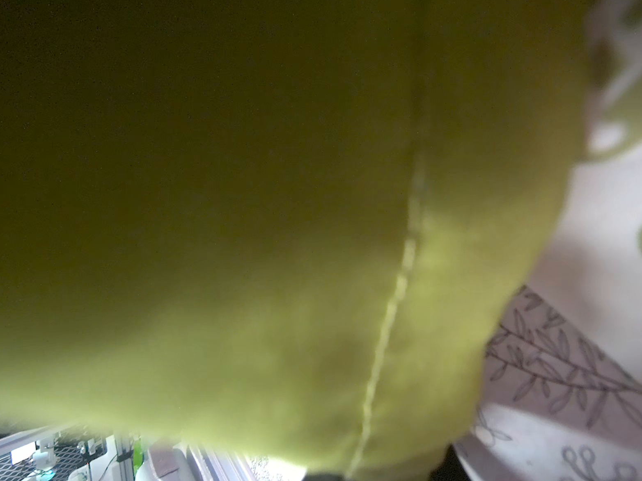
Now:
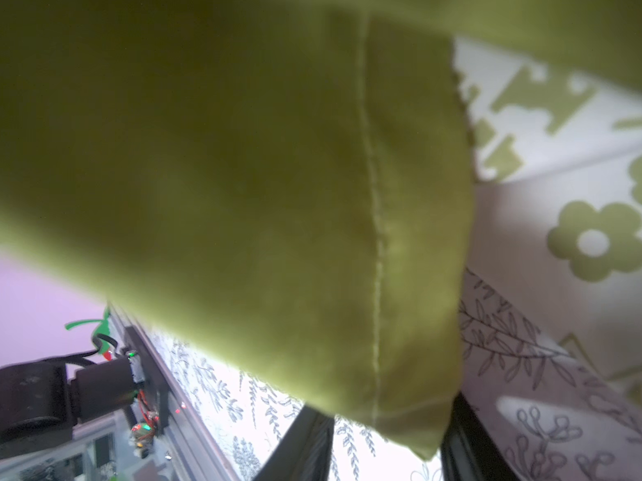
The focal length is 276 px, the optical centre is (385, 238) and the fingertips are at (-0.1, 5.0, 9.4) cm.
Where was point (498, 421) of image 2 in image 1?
[537, 456]
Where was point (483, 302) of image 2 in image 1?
[524, 314]
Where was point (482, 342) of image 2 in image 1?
[520, 361]
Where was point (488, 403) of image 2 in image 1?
[524, 434]
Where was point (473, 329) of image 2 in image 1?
[510, 345]
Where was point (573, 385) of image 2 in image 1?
out of view
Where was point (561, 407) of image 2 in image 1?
[626, 454]
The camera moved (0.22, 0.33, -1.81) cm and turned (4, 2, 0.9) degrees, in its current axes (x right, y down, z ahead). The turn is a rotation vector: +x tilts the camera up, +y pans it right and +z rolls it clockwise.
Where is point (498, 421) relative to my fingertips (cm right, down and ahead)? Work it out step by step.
Same point in image 1: (537, 456)
Lens distortion: small
With the camera's turn undone = (537, 456) rotated by (-4, -2, -0.9) degrees = (537, 482)
Disparity in y = 482 - 421 = 61 px
Pixels from centre = 482 - 238 = 244 px
Depth = (focal length * move down - pixels from centre * move ahead) / disparity = (276 * 0.33 - 244 * (-1.81)) / 61 = (91.08 - (-441.64)) / 61 = 532.72 / 61 = 8.7 cm
Right of the camera ≈ 3.6 cm
Down from the camera ≈ 5.4 cm
From the fingertips = (right, down, depth) - fingertips = (3.6, 5.4, 8.7) - (-0.1, 5.0, 9.4) = (3.7, 0.4, -0.7) cm
Between the fingers? maybe
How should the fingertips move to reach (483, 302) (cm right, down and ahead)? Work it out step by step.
Same point in image 1: (524, 314)
Lens distortion: small
With the camera's turn undone = (524, 314) rotated by (-4, -2, -0.9) degrees = (516, 332)
Disparity in x = 516 - 483 = 33 px
Pixels from centre = 516 - 385 = 131 px
Depth = (focal length * move right - pixels from centre * move ahead) / disparity = (276 * 0.22 - 131 * (-1.81)) / 33 = (60.72 - (-237.11)) / 33 = 297.83 / 33 = 9.0 cm
Right of the camera = (x - centre x) * depth / focal length = (483 - 385) * 9.0 / 276 = 3.2 cm
Down from the camera = (y - centre y) * depth / focal length = (302 - 238) * 9.0 / 276 = 2.1 cm
From the fingertips = (right, down, depth) - fingertips = (3.2, 2.1, 9.0) - (-0.1, 5.0, 9.4) = (3.3, -2.9, -0.4) cm
Between the fingers? no
